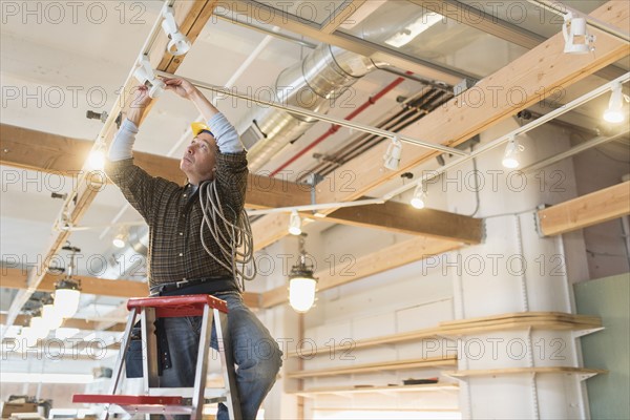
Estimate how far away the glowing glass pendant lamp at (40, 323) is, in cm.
696.1
